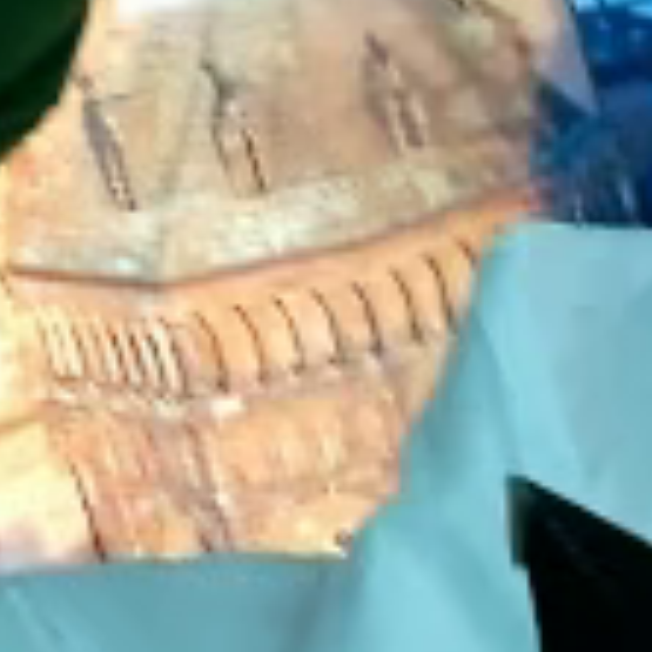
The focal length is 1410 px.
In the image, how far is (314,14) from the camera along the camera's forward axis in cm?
38.4

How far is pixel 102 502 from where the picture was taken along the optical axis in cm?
36.4

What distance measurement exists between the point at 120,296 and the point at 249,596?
85mm

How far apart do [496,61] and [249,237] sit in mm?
85

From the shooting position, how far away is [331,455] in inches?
14.92

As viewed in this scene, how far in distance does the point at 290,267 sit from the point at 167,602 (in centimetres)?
9.4

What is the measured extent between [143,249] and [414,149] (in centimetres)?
7.9

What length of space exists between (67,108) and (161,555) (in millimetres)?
120

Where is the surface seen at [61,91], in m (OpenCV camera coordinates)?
(-0.067, -0.060, 0.356)

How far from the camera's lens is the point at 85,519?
0.363m

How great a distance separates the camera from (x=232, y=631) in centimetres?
35.8

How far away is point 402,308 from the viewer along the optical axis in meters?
0.385

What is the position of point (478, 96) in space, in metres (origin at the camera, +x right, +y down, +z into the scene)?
(0.042, -0.063, 0.393)

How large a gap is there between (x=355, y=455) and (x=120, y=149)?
103 millimetres

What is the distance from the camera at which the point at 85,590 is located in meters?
0.356

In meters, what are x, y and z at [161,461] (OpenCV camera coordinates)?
(-0.043, 0.036, 0.369)

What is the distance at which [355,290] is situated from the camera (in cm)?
38.3

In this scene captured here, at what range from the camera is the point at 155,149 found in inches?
14.64
